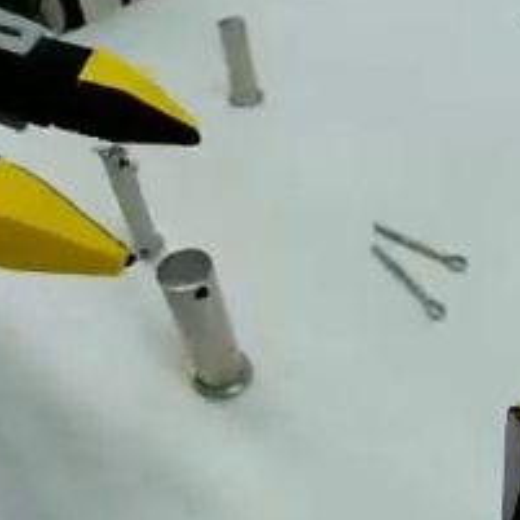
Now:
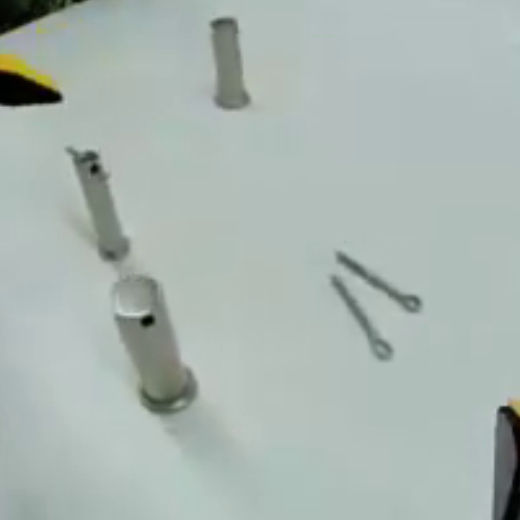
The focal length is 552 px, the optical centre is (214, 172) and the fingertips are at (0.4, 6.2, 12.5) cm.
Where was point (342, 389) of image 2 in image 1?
[398, 353]
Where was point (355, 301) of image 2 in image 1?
[399, 267]
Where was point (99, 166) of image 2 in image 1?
[127, 160]
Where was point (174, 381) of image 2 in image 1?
[229, 366]
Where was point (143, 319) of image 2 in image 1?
[196, 292]
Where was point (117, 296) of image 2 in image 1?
[164, 275]
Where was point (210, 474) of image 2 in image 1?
[271, 456]
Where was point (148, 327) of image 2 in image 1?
[202, 300]
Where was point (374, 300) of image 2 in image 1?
[417, 264]
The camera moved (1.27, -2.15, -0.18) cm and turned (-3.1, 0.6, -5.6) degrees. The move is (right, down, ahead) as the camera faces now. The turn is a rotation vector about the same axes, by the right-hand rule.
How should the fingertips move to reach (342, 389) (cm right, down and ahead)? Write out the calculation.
In image 1: (398, 353)
Lens distortion: significant, but it mostly cancels in the depth
With the camera's turn undone = (398, 353) rotated by (3.1, -0.6, 5.6) degrees = (372, 336)
Shift in y = 336 - 389 = -53 px
Pixels from centre = 336 - 172 = 164 px
Depth = (focal length * move down - pixels from centre * move ahead) / shift = (552 * (-2.15) - 164 * (-0.18)) / (-53) = (-1186.8 - (-29.52)) / (-53) = -1157.28 / (-53) = 21.8 cm
Right of the camera: about 5.5 cm
Down from the camera: about 9.3 cm
Offset = (right, down, depth) - fingertips = (5.5, 9.3, 21.8) - (0.4, 6.2, 12.5) = (5.1, 3.1, 9.3) cm
Between the fingers? no
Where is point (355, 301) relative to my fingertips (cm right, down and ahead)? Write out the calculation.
In image 1: (399, 267)
Lens distortion: significant, but it mostly cancels in the depth
With the camera's turn undone = (399, 267) rotated by (3.1, -0.6, 5.6) degrees = (382, 253)
Shift in y = 253 - 301 = -48 px
Pixels from centre = 253 - 172 = 81 px
Depth = (focal length * move down - pixels from centre * move ahead) / shift = (552 * (-2.15) - 81 * (-0.18)) / (-48) = (-1186.8 - (-14.58)) / (-48) = -1172.22 / (-48) = 24.4 cm
Right of the camera: about 6.5 cm
Down from the camera: about 6.0 cm
Offset = (right, down, depth) - fingertips = (6.5, 6.0, 24.4) - (0.4, 6.2, 12.5) = (6.1, -0.2, 11.9) cm
Between the fingers? no
